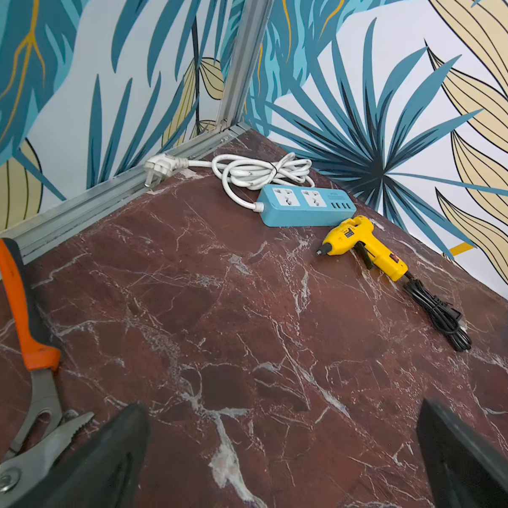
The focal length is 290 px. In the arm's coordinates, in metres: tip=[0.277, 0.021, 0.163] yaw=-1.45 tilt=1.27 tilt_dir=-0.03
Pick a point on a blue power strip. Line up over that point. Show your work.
Blue power strip: pixel (293, 205)
Going straight down, the gripper lands at: (185, 481)
Offset right in the picture ≈ 0.074 m
Offset up in the picture ≈ 0.288 m
Picture right, in the arm's axes = (cos(yaw), sin(yaw)) = (cos(-1.45), sin(-1.45)) = (0.121, -0.993)
Picture up, in the arm's axes = (-sin(yaw), cos(yaw)) = (0.993, 0.121)
Move = offset right × picture right + offset up × picture up = 0.074 × (0.121, -0.993) + 0.288 × (0.993, 0.121) = (0.295, -0.039) m
New position = tip + move = (0.277, 0.021) + (0.295, -0.039) = (0.572, -0.018) m
Distance to move = √(0.295² + (-0.039)²) = 0.298 m
Lined up already (within 0.02 m)? 0.298 ≥ 0.02, so no
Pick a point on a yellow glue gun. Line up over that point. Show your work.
Yellow glue gun: pixel (352, 235)
Going straight down, the gripper lands at: (185, 481)
Offset right in the picture ≈ 0.169 m
Offset up in the picture ≈ 0.274 m
Picture right, in the arm's axes = (cos(yaw), sin(yaw)) = (cos(-1.45), sin(-1.45)) = (0.121, -0.993)
Picture up, in the arm's axes = (-sin(yaw), cos(yaw)) = (0.993, 0.121)
Move = offset right × picture right + offset up × picture up = 0.169 × (0.121, -0.993) + 0.274 × (0.993, 0.121) = (0.293, -0.135) m
New position = tip + move = (0.277, 0.021) + (0.293, -0.135) = (0.570, -0.114) m
Distance to move = √(0.293² + (-0.135)²) = 0.323 m
Lined up already (within 0.02 m)? 0.323 ≥ 0.02, so no
